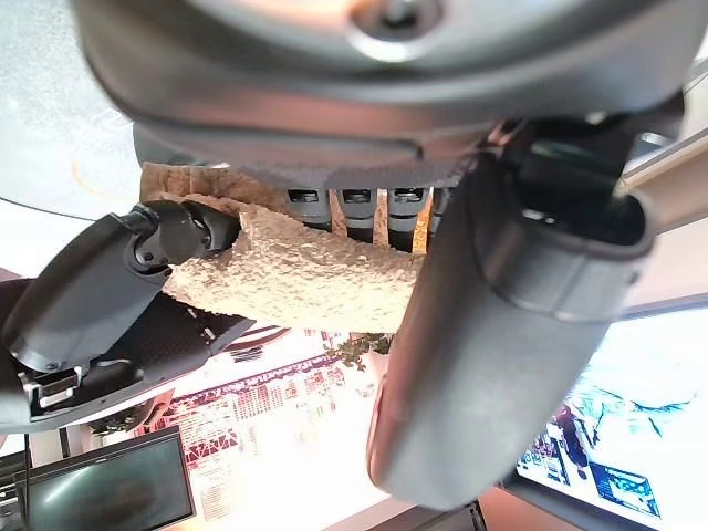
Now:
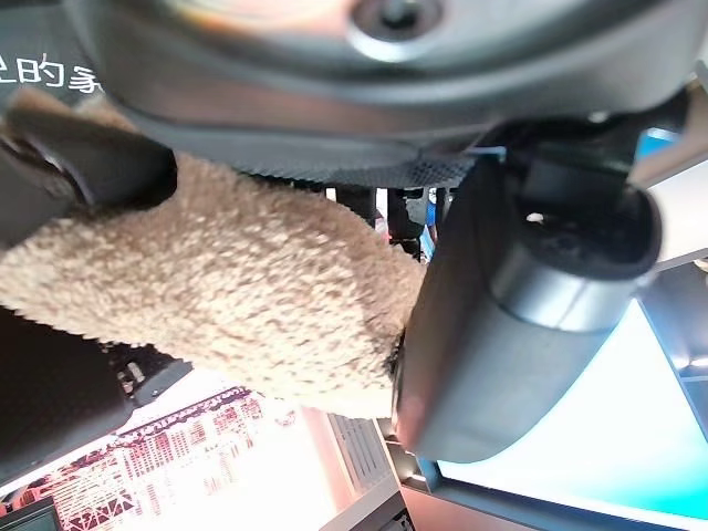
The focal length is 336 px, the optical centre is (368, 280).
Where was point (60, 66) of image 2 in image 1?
hidden
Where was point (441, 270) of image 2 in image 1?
on the gripper
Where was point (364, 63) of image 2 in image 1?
on the gripper
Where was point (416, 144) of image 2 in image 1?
on the gripper
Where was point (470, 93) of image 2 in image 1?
on the gripper
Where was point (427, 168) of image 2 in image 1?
on the gripper
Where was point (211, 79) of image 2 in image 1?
on the gripper
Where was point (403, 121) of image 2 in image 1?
on the gripper
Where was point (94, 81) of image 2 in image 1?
hidden
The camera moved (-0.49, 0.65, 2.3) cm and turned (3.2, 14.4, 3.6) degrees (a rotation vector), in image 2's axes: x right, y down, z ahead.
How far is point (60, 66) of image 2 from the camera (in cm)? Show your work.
Match in image 1: hidden, so can't triangulate
Depth ≈ 24.7 cm
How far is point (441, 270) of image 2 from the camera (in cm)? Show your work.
Match in image 1: it moves with the camera, so can't triangulate
Depth ≈ 7.6 cm
